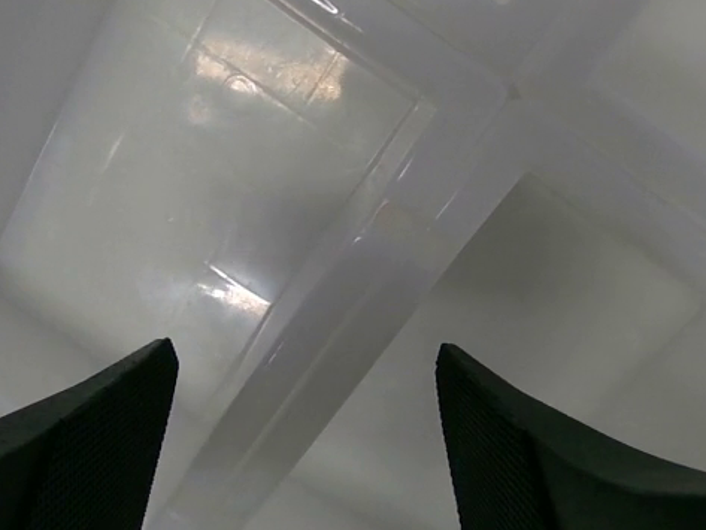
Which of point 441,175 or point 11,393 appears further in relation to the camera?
point 11,393

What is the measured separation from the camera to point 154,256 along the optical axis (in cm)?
21.1

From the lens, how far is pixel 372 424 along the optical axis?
0.225 m

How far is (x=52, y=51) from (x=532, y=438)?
191 mm

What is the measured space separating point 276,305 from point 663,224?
0.440ft

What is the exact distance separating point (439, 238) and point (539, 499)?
12.6 cm

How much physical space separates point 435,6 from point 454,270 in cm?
8.5

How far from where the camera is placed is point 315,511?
24.0cm

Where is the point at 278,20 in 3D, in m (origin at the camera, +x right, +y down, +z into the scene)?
(-0.024, -0.077, 0.185)

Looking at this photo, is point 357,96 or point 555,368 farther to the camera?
point 555,368

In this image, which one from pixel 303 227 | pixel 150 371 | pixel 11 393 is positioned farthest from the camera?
pixel 11 393

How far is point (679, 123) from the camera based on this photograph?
18.6 centimetres

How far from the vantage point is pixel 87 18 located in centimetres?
18.8

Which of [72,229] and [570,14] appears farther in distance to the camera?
[72,229]

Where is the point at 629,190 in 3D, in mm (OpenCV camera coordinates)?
(90, -24, 194)

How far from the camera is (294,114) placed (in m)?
0.193

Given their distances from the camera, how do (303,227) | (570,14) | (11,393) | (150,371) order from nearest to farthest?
(150,371), (570,14), (303,227), (11,393)

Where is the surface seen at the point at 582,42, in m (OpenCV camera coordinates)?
(0.070, -0.067, 0.181)

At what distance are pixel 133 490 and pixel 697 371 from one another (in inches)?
7.54

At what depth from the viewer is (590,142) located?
0.190 m

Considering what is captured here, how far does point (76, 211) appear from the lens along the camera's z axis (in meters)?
0.207

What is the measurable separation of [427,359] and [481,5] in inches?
4.69

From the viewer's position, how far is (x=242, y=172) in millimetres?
200
